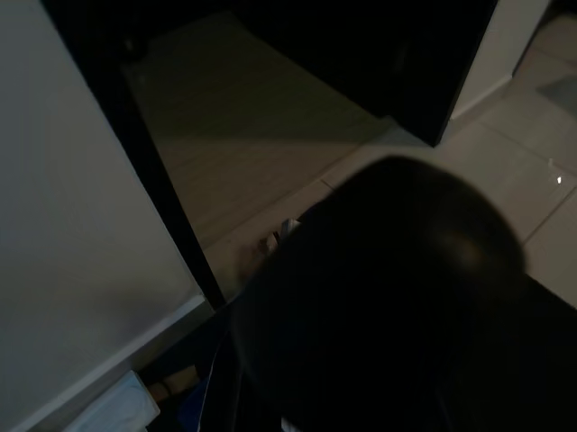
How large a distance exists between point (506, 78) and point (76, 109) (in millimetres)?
1115

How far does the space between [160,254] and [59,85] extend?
0.281m

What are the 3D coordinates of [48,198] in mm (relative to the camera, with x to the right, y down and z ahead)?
(-246, -11, 376)

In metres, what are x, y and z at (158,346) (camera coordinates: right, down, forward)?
(-0.235, 0.256, 0.671)

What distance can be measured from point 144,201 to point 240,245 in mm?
417

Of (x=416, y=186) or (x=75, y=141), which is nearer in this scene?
(x=416, y=186)

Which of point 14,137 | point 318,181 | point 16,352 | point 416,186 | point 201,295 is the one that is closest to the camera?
point 416,186

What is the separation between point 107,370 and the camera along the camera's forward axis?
2.020 ft

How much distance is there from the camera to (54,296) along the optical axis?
0.459m

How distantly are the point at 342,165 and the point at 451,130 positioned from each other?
32.9 centimetres

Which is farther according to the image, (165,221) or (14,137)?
(165,221)

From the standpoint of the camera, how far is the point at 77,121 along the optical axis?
13.76 inches

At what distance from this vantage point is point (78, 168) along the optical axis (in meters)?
0.379

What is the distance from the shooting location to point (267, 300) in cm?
7.4

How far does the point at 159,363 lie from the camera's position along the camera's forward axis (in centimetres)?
68.9

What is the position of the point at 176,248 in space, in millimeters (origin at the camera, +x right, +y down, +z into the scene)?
(-166, 61, 555)

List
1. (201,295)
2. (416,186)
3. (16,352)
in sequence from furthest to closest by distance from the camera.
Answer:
1. (201,295)
2. (16,352)
3. (416,186)

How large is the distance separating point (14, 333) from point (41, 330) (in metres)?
0.030

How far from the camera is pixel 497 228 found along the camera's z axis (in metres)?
0.067

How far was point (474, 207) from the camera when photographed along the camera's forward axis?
2.58 inches

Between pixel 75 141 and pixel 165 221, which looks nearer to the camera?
pixel 75 141

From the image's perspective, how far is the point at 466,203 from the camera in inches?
2.52
